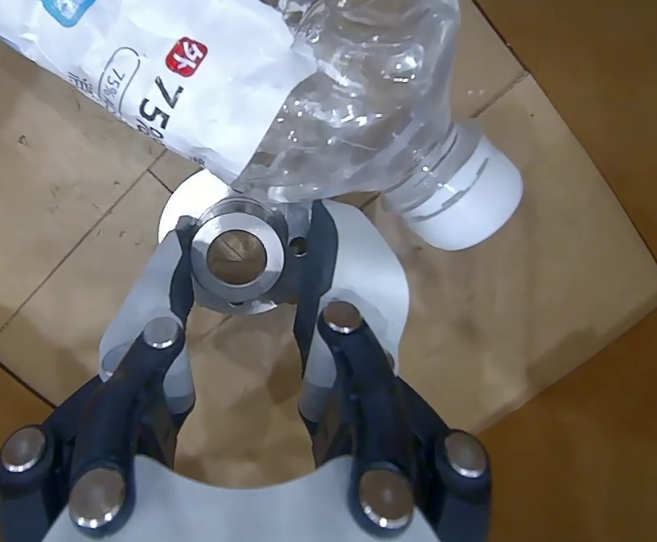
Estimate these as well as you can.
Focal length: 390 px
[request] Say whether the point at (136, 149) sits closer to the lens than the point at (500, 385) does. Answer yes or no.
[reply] Yes
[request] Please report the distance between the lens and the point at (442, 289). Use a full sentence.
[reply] In camera coordinates, the point at (442, 289) has a depth of 156 millimeters.
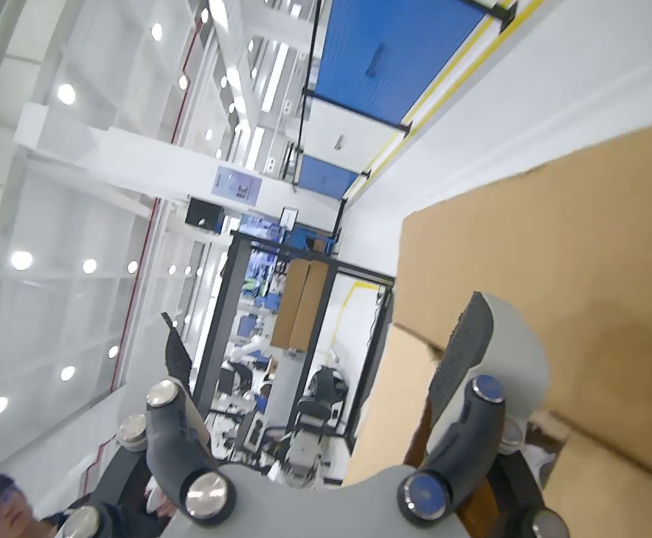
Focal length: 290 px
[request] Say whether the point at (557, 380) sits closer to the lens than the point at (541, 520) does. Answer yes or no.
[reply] No
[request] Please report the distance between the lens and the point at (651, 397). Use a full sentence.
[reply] In camera coordinates, the point at (651, 397) has a depth of 87 millimeters.
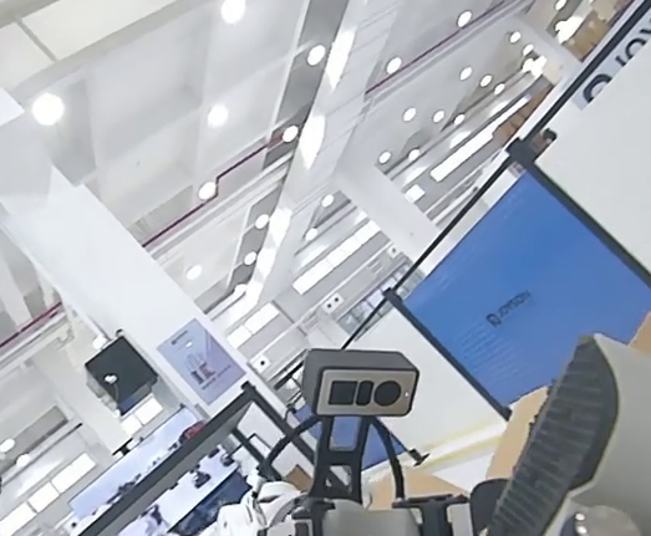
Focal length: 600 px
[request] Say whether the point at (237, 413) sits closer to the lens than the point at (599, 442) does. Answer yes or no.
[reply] No
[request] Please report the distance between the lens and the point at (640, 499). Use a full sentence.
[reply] In camera coordinates, the point at (640, 499) has a depth of 74 millimeters.
